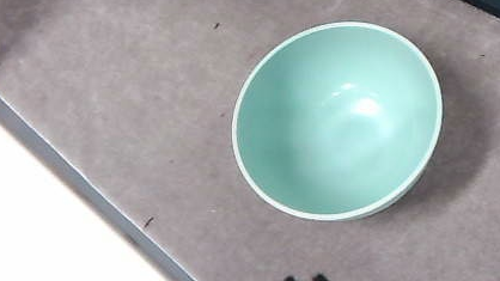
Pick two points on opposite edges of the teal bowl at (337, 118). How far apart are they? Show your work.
Physical size: about 12.4 cm
Opposite edges: (231, 121), (441, 121)
Size in the image = 441 - 231 = 210 px
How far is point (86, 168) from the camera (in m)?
0.410
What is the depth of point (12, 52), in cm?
47.4
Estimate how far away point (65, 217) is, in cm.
40.1
